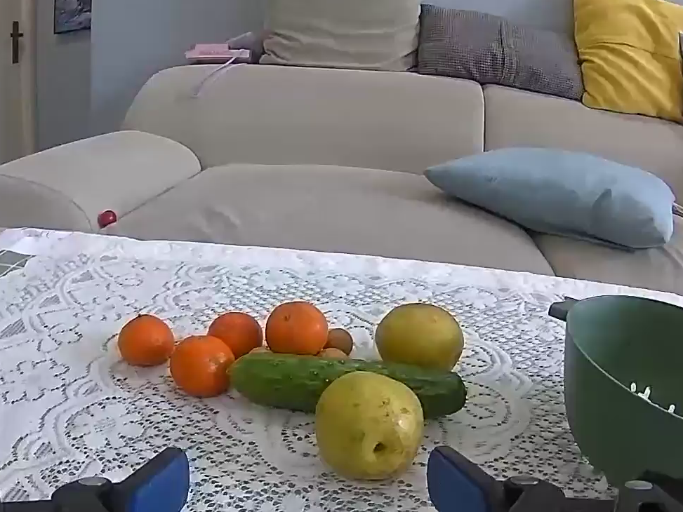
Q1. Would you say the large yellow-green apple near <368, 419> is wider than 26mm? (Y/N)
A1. Y

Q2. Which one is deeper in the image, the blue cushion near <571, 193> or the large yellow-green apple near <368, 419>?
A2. The blue cushion is farther.

